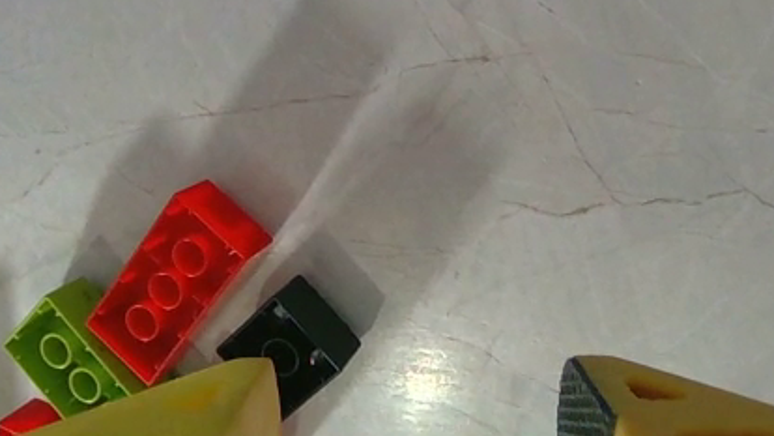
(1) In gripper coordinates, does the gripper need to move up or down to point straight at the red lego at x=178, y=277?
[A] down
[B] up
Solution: A
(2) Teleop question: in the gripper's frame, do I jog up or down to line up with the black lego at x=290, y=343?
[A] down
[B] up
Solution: A
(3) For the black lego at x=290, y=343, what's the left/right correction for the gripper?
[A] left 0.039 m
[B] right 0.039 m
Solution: A
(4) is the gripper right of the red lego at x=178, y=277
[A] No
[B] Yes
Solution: B
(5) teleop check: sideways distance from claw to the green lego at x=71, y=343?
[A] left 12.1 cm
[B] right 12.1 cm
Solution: A
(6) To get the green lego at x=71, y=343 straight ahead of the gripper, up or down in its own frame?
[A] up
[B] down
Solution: B
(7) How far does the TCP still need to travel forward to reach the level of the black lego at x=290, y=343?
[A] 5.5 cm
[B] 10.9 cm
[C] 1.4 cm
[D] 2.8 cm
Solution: B
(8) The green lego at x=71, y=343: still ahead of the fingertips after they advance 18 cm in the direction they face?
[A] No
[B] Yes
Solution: A
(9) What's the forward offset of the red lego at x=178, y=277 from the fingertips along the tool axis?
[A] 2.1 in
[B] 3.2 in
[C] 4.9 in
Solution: C
